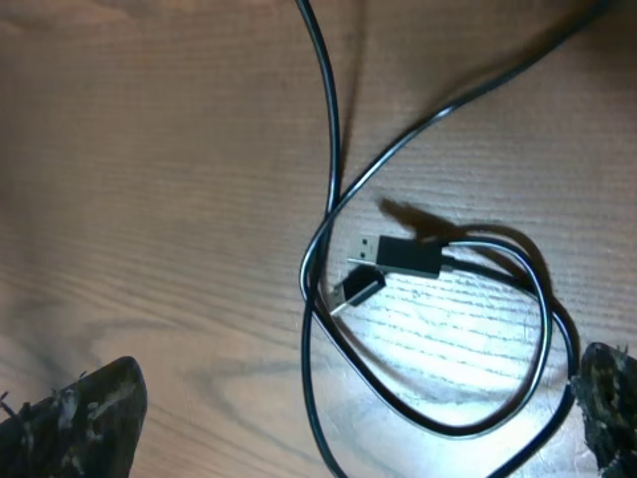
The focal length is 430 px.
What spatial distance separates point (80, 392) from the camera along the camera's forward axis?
78 millimetres

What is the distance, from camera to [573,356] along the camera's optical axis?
17.8cm

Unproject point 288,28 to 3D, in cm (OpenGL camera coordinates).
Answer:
(-1.3, 9.6, -19.6)

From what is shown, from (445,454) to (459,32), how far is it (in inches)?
7.95

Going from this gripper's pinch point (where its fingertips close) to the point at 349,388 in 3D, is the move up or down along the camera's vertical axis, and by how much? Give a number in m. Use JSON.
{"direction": "down", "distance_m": 0.047}

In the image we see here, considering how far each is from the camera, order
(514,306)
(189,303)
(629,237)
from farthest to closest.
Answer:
1. (189,303)
2. (514,306)
3. (629,237)

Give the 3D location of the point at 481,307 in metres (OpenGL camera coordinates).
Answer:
(0.074, -0.031, -0.191)

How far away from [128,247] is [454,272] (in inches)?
7.97

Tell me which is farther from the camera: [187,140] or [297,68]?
[187,140]

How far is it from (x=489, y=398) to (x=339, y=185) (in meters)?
0.125

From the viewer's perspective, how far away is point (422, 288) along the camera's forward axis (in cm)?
20.1

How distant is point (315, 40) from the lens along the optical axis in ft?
0.619

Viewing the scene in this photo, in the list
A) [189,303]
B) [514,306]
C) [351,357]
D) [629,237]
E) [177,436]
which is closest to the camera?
[629,237]

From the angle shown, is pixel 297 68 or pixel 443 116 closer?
pixel 443 116

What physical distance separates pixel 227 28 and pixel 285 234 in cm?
10.4

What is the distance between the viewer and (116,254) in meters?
0.288

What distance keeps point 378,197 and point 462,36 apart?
7.5cm

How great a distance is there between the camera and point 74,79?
262 millimetres

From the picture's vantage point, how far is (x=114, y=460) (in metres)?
0.087

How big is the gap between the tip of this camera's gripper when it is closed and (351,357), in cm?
13.6

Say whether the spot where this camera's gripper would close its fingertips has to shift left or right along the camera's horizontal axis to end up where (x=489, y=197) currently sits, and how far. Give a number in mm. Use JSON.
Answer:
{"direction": "right", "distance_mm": 65}

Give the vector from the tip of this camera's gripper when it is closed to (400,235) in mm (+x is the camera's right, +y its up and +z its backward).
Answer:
(32, 36, -104)

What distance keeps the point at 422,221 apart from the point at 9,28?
0.276 m

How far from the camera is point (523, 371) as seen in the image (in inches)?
7.47

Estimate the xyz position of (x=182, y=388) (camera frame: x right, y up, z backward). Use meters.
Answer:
(-0.090, -0.100, -0.295)

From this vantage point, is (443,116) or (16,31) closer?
(443,116)

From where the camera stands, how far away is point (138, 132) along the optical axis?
0.251 m
